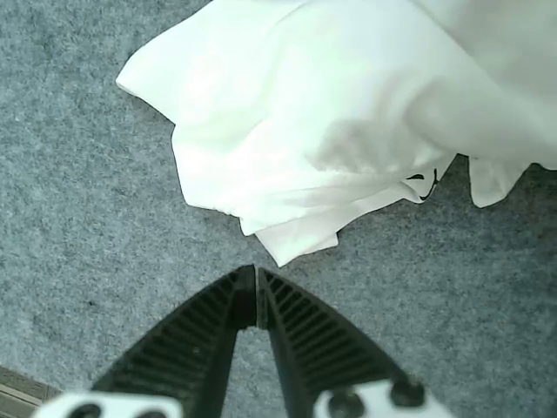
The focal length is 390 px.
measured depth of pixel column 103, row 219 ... 25.1 centimeters
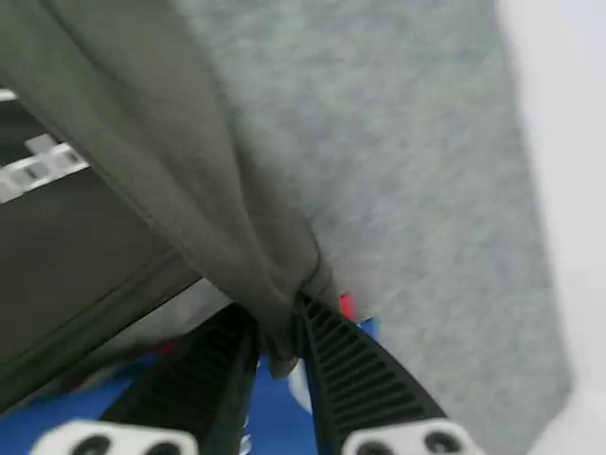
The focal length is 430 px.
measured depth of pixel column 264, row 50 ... 21.4 centimeters
